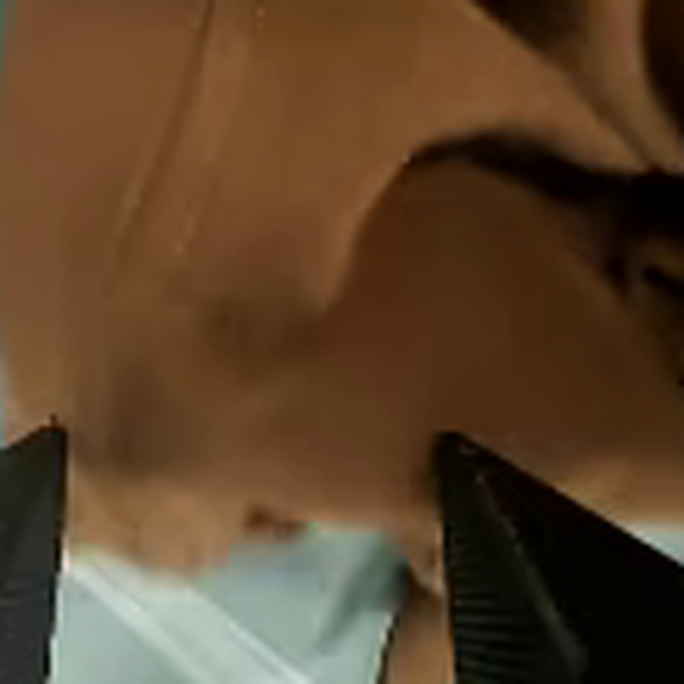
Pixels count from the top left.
1. What's the camera-distance offset of the surface at [277, 552] beyond the surface at [2, 114]?
9.7 cm
2. The surface at [187, 19] — depth?
16.1 cm
3. how far between the surface at [64, 653] and the surface at [361, 675]
10.6 cm
4. Is the surface at [361, 675] nearer to the point the photo was taken from than the surface at [243, 658]?
no
5. Range to the surface at [64, 653]?
22.8 cm
